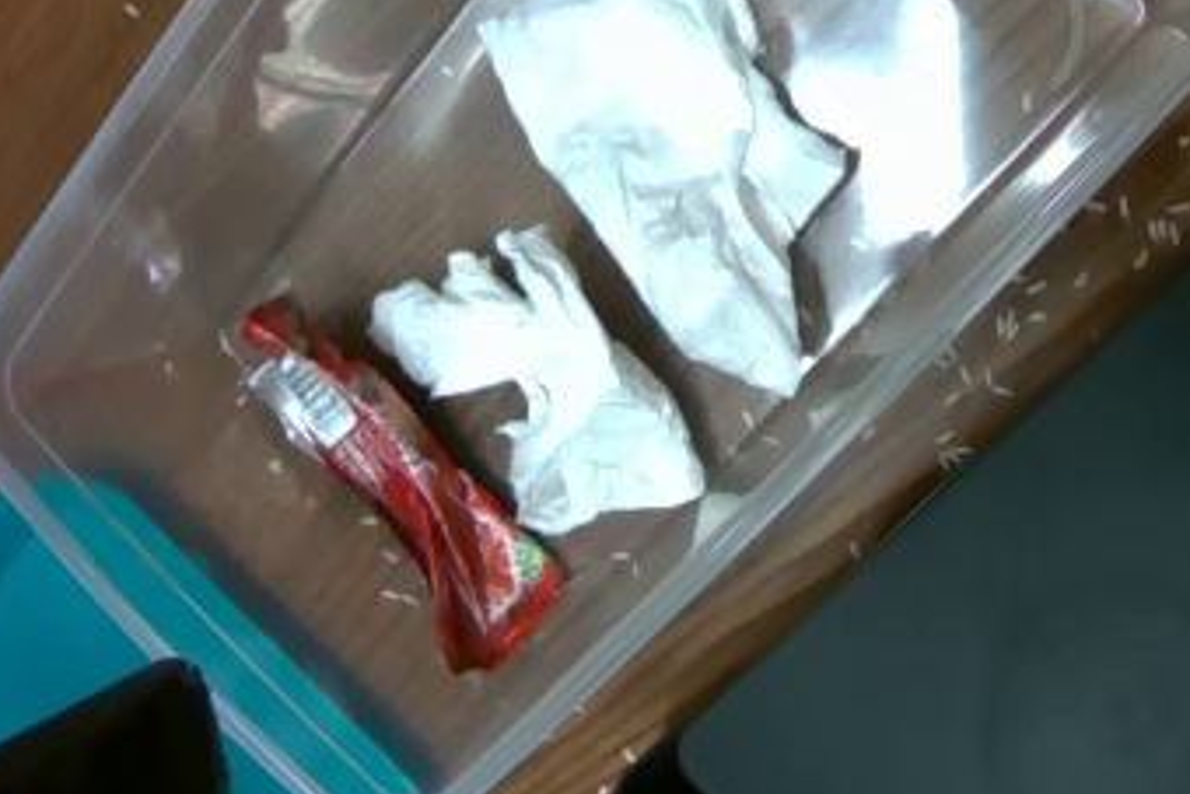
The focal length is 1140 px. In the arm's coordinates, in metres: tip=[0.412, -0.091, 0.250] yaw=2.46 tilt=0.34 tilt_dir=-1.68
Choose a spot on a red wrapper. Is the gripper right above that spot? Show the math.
Red wrapper: pixel (351, 421)
Where the gripper would land: (898, 360)
Offset right in the picture ≈ -0.179 m
Offset up in the picture ≈ -0.042 m
Picture right, in the arm's axes = (cos(yaw), sin(yaw)) = (cos(2.46), sin(2.46)) = (-0.777, 0.630)
Picture up, in the arm's axes = (-sin(yaw), cos(yaw)) = (-0.630, -0.777)
Move = offset right × picture right + offset up × picture up = -0.179 × (-0.777, 0.630) + (-0.042) × (-0.630, -0.777) = (0.166, -0.080) m
Goal = tip + move = (0.412, -0.091) + (0.166, -0.080) = (0.578, -0.171) m
Distance to move = √(0.166² + (-0.080)²) = 0.184 m
Lined up (within 0.02 m)? 0.184 ≥ 0.02, so no
